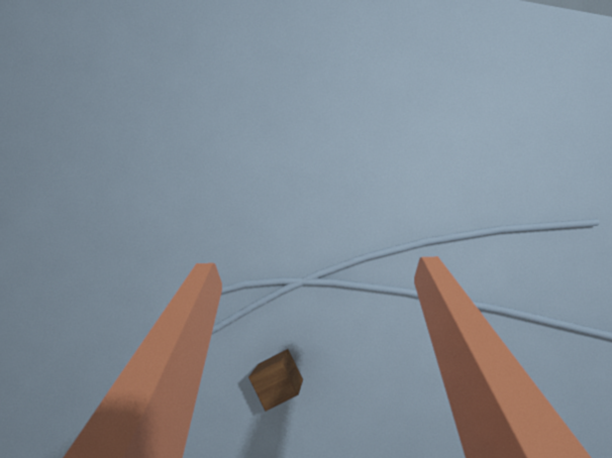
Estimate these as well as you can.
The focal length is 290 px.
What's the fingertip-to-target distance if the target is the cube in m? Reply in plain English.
The cube sits 0.156 m from the gripper's fingertips.
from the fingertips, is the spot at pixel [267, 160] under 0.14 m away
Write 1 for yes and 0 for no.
0
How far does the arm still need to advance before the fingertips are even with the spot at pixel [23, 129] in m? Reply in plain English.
The spot at pixel [23, 129] lies ahead of the gripper tips, along the gripper axis, by 0.221 m.
